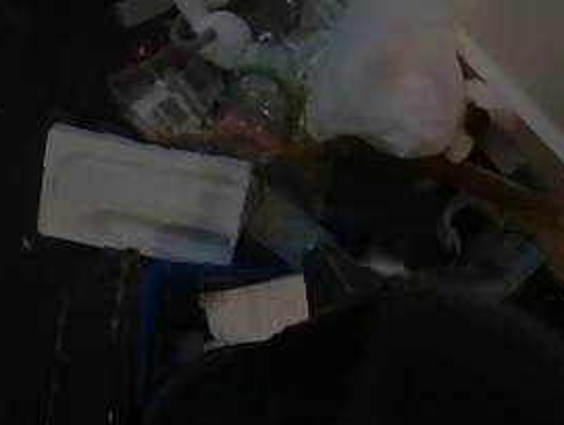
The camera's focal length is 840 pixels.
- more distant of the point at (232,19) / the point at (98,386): the point at (232,19)
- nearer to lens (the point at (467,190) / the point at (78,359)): the point at (78,359)
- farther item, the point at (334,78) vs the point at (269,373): the point at (334,78)
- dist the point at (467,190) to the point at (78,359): 60 cm
